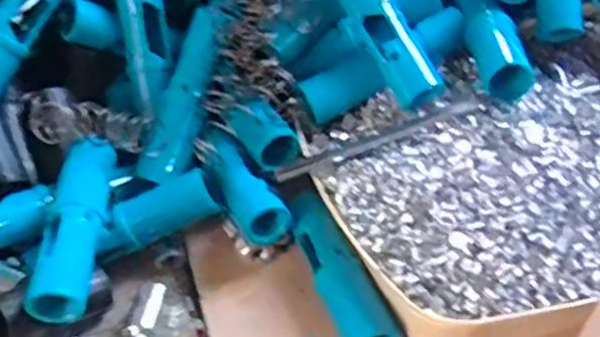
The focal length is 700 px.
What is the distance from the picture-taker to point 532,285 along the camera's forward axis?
0.34 metres

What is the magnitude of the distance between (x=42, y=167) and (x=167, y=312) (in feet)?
0.45

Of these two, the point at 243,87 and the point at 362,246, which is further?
the point at 243,87

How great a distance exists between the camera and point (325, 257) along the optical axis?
40.2 centimetres

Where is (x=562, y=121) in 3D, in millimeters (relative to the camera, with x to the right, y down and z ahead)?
(162, -29, 422)

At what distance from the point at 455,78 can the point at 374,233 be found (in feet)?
0.48

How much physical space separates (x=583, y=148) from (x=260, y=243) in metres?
0.20

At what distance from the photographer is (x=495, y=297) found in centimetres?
33.7

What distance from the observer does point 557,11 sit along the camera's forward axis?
460 millimetres

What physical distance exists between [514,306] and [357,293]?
86mm

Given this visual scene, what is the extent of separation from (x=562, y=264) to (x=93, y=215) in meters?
0.26

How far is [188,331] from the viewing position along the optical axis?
412 millimetres

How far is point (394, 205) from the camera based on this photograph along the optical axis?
381 mm

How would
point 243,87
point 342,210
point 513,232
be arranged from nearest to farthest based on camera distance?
point 513,232
point 342,210
point 243,87

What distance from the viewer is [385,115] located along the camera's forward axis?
0.44 meters

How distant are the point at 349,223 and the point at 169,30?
210 millimetres

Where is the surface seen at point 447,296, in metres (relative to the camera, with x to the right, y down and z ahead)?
(0.074, 0.065, 0.342)

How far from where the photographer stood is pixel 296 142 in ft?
1.48

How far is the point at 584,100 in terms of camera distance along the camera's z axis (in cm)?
43.6

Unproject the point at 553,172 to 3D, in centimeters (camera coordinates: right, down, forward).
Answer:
(14.2, 0.3, 38.1)

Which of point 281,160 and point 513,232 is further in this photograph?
point 281,160

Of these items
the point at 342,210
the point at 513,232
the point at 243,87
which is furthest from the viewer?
the point at 243,87
